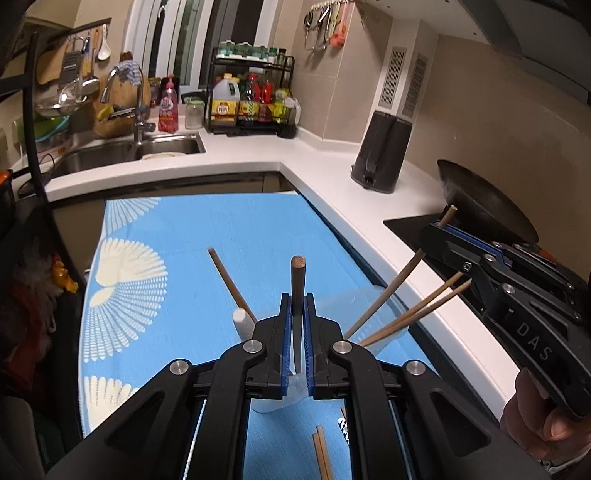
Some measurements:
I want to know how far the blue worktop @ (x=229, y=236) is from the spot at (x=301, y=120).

About 78.3 cm.

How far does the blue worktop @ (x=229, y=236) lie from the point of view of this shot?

I'd say 46.6 cm.

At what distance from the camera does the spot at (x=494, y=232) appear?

37.0 cm.

